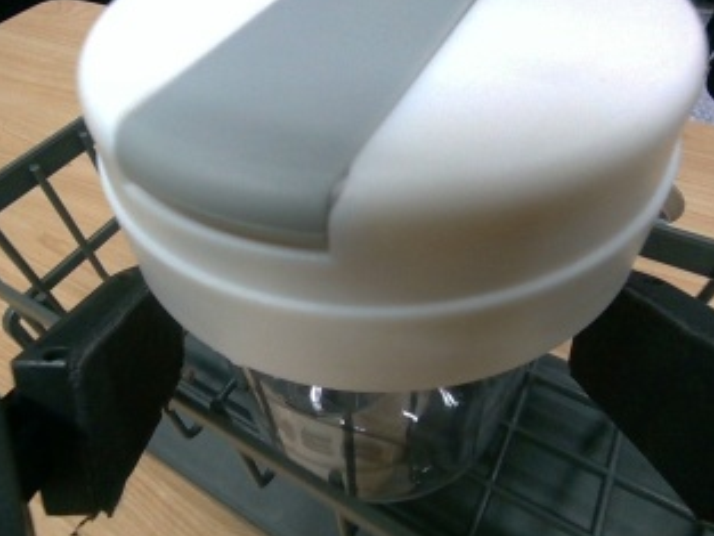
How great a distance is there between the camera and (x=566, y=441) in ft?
0.57

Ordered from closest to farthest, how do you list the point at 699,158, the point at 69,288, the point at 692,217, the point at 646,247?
the point at 646,247
the point at 69,288
the point at 692,217
the point at 699,158

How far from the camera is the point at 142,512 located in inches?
6.83

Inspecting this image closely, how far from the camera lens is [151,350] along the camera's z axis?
78mm

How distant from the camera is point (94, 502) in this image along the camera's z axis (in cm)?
6.4

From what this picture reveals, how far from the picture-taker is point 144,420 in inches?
3.03

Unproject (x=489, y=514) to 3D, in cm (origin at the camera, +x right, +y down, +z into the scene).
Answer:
(4.1, 7.7, 15.7)

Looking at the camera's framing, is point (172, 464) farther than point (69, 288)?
No

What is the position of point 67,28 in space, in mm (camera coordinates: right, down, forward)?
(-264, -219, 433)

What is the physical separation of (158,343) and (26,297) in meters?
0.04

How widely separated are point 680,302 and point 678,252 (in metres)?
0.05

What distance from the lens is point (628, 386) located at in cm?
8.2

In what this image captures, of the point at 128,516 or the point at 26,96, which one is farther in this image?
the point at 26,96

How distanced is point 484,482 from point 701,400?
0.348ft

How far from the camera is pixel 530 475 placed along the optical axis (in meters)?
0.17

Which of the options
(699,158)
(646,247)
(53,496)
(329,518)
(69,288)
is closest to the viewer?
(53,496)

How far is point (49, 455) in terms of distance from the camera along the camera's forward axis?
62 mm

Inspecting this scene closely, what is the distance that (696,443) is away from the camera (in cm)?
7.1

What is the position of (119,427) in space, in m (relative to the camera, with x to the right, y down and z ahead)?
(-0.034, 0.023, 0.069)

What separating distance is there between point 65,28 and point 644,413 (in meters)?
0.53
